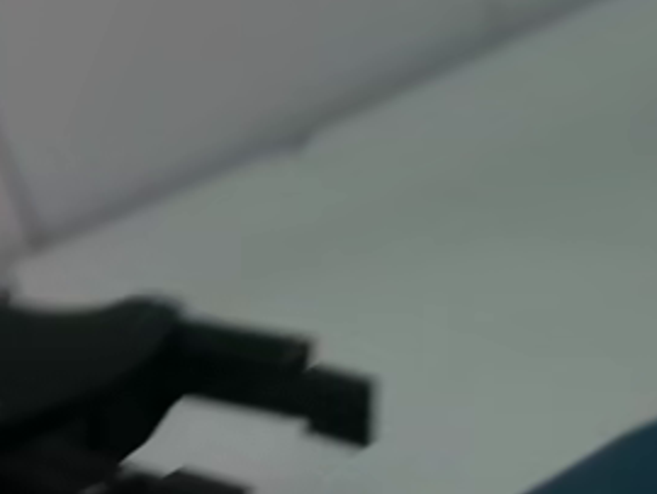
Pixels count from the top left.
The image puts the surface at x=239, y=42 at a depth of 102 centimeters.
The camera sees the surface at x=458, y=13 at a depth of 111 centimeters.
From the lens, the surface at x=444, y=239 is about 78 centimeters away.
